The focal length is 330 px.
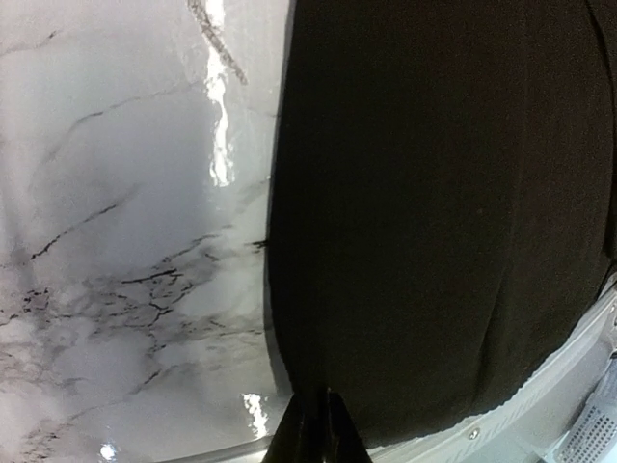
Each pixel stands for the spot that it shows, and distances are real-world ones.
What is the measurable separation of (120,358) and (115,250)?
30mm

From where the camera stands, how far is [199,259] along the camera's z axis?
72 mm

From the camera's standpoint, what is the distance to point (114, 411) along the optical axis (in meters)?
0.073

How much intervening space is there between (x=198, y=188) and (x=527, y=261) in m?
0.137

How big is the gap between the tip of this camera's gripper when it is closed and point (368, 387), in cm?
2.2

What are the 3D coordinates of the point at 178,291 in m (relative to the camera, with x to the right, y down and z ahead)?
(-0.032, 0.013, 0.072)

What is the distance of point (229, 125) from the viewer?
0.066m

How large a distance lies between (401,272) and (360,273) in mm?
14

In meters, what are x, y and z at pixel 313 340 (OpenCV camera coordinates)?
(0.000, 0.029, 0.091)

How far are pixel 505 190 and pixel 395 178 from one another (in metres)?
0.049

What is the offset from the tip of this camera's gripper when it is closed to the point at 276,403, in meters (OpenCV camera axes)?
(-0.013, 0.000, 0.002)

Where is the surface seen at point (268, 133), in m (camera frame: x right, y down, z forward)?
(-0.010, -0.023, 0.070)

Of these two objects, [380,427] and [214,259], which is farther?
[380,427]

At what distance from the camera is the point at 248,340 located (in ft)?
0.274

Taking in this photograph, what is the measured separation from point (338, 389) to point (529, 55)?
14.3cm

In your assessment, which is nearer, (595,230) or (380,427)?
(380,427)

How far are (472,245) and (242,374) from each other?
0.275 ft

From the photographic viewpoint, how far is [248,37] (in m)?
0.061

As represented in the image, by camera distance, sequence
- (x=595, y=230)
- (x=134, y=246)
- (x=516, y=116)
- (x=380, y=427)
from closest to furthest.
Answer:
1. (x=134, y=246)
2. (x=516, y=116)
3. (x=380, y=427)
4. (x=595, y=230)

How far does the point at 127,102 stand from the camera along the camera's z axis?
0.056 meters

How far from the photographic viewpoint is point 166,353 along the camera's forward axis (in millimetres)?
75

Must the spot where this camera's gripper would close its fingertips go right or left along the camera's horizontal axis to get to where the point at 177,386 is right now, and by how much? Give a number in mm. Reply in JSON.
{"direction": "left", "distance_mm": 39}

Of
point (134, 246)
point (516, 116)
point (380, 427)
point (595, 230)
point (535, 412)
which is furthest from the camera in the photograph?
point (535, 412)

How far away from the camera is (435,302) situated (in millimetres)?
103

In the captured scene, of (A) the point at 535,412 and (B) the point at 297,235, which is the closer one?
(B) the point at 297,235

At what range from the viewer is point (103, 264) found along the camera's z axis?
63 millimetres

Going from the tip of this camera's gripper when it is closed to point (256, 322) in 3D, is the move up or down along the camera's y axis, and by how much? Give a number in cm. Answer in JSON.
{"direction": "up", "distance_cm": 3.1}
